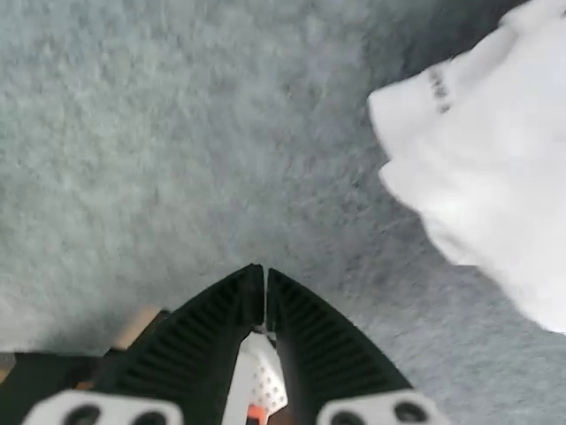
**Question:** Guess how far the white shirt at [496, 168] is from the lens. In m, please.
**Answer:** 0.123 meters.

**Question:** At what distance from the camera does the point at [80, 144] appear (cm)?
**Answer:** 19.0 centimeters.

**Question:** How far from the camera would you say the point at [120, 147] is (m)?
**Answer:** 0.189 meters.

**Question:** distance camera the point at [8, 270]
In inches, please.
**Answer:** 9.4 inches.

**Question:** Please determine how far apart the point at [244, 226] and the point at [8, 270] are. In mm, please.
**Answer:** 150 millimeters.

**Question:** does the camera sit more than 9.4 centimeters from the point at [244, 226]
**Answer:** Yep.

